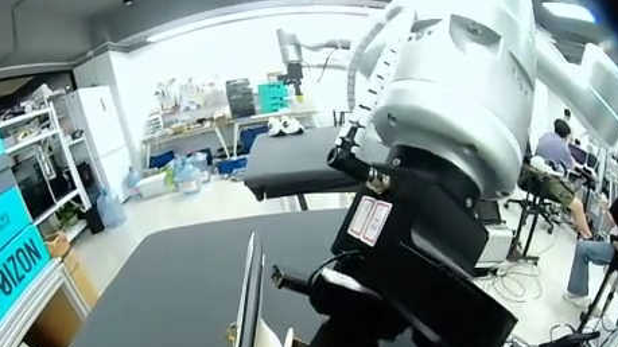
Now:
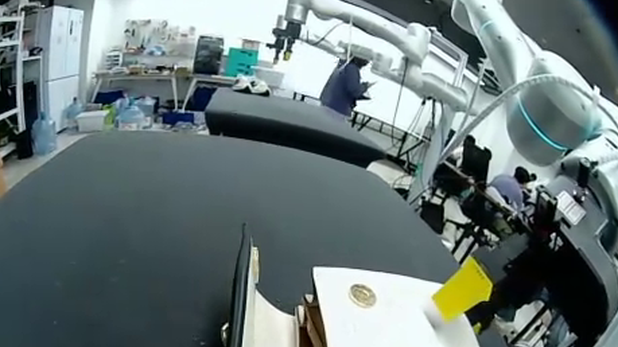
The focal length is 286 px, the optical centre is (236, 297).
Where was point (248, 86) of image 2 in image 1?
[281, 129]
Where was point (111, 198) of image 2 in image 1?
[169, 311]
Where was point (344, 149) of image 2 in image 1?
hidden
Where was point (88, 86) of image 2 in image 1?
[139, 153]
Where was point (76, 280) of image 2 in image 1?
out of view
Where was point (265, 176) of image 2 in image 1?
[287, 258]
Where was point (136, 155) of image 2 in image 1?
[185, 259]
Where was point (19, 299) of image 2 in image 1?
out of view
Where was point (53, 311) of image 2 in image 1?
out of view
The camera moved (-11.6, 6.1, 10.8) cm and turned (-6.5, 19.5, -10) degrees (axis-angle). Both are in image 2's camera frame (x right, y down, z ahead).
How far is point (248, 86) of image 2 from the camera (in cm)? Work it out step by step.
Match in image 1: (281, 129)
Lens distortion: too large to triangulate
Depth ~ 145.4 cm
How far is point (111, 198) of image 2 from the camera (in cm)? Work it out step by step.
Match in image 1: (169, 311)
Lens distortion: too large to triangulate
Depth ~ 31.6 cm
